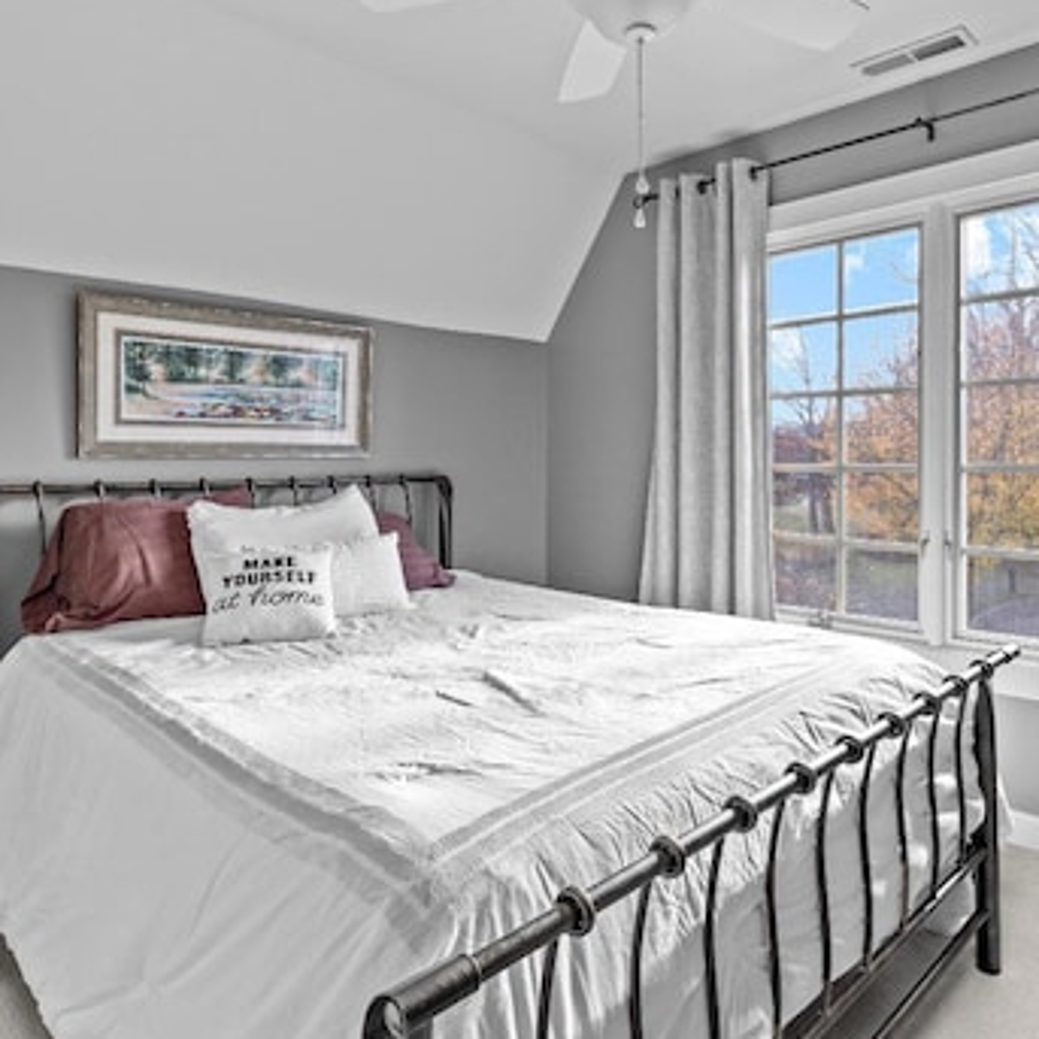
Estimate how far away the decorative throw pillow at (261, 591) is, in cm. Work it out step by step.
Edge pixels: (203, 595), (333, 595)
True size ≈ 35.8 cm
Size in the image = 333 - 203 = 130 px
Focal length ≈ 850 px
Distance = focal length * true size / size in the image = 850 * 35.8 / 130 = 234.1 cm
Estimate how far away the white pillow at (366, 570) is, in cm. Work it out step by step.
Edge pixels: (361, 539), (373, 615)
True size ≈ 23.9 cm
Size in the image = sqrt((373 - 361)^2 + (615 - 539)^2) = 77 px
Distance = focal length * true size / size in the image = 850 * 23.9 / 77 = 263.8 cm
